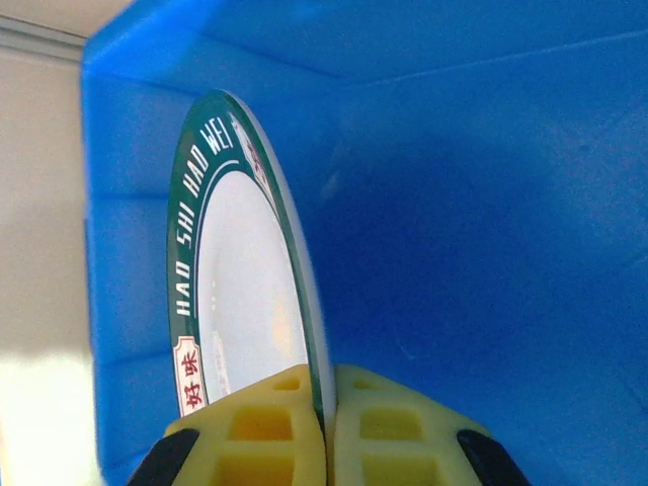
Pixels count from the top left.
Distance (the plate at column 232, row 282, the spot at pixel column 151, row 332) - 9 centimeters
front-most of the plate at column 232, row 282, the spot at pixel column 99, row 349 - the plate at column 232, row 282
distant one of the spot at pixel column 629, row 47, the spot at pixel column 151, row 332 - the spot at pixel column 151, row 332
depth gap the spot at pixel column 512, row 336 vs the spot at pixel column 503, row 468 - 9 centimeters
